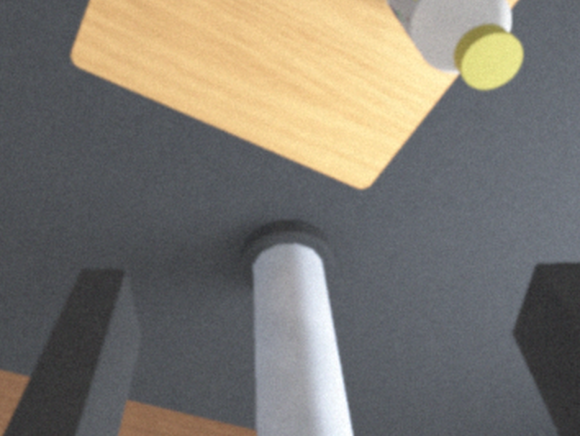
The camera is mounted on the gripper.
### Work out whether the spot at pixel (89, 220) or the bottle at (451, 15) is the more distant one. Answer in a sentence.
Ranking the spot at pixel (89, 220) and the bottle at (451, 15) by depth, the farther comes out as the spot at pixel (89, 220).

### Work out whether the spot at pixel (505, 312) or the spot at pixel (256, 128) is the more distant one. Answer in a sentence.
Ranking the spot at pixel (505, 312) and the spot at pixel (256, 128) by depth, the farther comes out as the spot at pixel (505, 312).

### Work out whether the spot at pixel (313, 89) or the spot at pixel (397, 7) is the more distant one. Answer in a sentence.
Ranking the spot at pixel (313, 89) and the spot at pixel (397, 7) by depth, the farther comes out as the spot at pixel (313, 89).

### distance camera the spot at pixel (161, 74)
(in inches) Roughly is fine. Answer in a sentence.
The distance between the lens and the spot at pixel (161, 74) is 16 inches.

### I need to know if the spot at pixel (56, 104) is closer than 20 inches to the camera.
Yes

